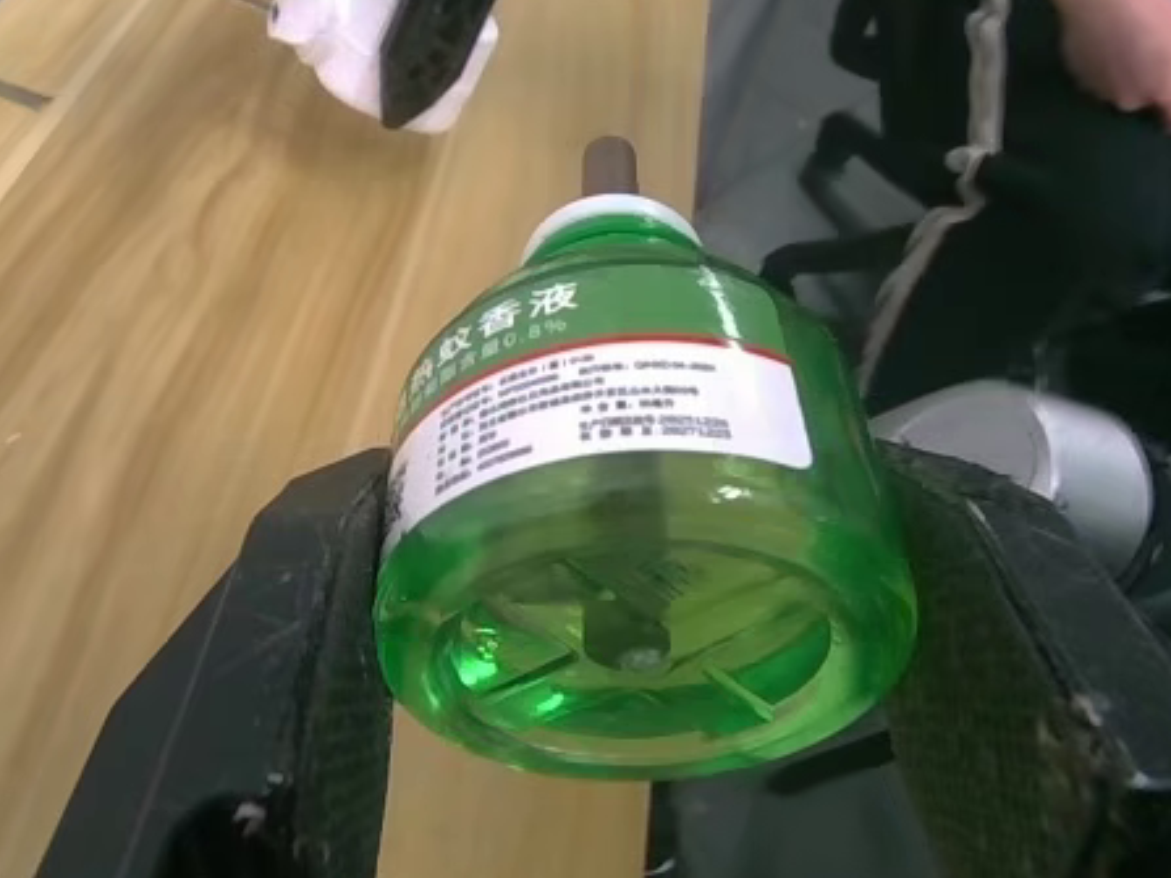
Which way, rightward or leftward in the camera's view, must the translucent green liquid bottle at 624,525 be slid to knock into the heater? leftward
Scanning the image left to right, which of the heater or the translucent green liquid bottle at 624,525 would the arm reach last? the translucent green liquid bottle
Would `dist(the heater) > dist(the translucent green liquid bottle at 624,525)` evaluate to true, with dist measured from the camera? yes
